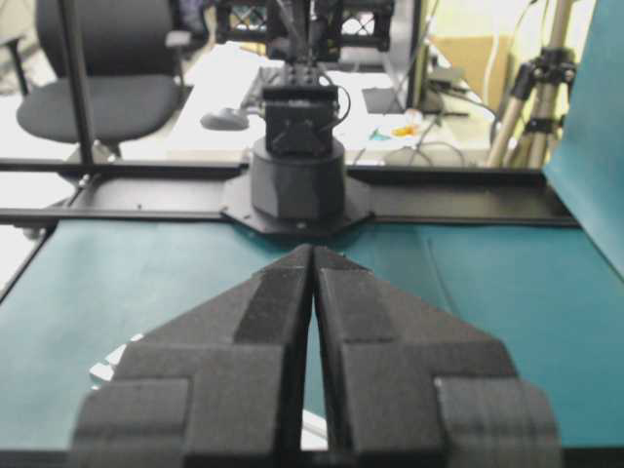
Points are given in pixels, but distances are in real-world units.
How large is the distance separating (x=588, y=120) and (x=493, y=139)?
0.311 metres

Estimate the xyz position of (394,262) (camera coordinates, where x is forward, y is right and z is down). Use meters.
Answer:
(0.749, 0.100, 0.023)

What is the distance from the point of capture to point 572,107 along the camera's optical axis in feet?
3.049

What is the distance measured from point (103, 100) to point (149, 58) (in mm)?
297

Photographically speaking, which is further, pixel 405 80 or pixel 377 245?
pixel 405 80

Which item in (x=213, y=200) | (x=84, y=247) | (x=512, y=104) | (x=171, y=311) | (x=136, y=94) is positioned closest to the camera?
(x=171, y=311)

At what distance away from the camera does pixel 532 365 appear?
0.599 metres

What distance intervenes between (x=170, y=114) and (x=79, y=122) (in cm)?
125.6

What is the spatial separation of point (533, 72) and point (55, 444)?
914 millimetres

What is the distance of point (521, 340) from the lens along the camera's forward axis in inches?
24.82

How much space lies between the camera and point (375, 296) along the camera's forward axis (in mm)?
108

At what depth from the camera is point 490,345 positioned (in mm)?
82

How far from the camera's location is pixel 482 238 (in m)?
0.808

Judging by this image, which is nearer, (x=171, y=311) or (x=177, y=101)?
(x=171, y=311)

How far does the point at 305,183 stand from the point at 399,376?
2.318 ft

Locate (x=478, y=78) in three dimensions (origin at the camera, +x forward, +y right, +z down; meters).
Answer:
(2.804, 0.747, -0.728)

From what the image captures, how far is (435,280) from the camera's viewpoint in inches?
28.29

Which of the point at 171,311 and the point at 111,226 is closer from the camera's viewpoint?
the point at 171,311

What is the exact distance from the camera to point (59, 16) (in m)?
0.857

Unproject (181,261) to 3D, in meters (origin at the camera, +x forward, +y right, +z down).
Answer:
(0.738, -0.148, 0.022)

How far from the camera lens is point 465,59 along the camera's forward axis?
2.747 metres

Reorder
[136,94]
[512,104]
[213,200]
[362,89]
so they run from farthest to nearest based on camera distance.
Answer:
[136,94] > [362,89] > [512,104] > [213,200]

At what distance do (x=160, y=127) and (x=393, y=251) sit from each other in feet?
4.892
